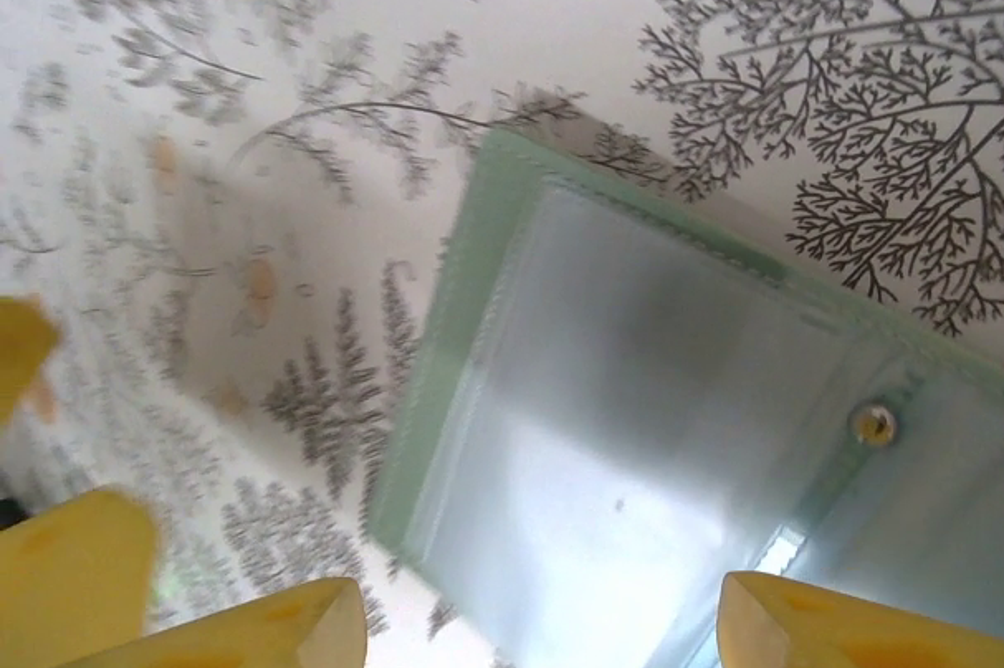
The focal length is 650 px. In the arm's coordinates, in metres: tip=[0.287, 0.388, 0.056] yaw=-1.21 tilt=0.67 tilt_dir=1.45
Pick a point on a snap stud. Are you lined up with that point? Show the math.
Snap stud: at (872, 424)
Where the gripper would land if it went straight down: (657, 515)
Error right in the picture ≈ 0.036 m
Error up in the picture ≈ 0.023 m
Picture right, in the arm's axes = (cos(yaw), sin(yaw)) = (cos(-1.21), sin(-1.21)) = (0.353, -0.936)
Picture up, in the arm's axes = (-sin(yaw), cos(yaw)) = (0.936, 0.353)
Move = error right · picture right + error up · picture up = 0.036 · (0.353, -0.936) + 0.023 · (0.936, 0.353) = (0.034, -0.026) m
Target = tip + move = (0.287, 0.388) + (0.034, -0.026) = (0.321, 0.362) m
Length of the move = √(0.034² + (-0.026)²) = 0.043 m
Lined up (within 0.02 m)? 0.043 ≥ 0.02, so no
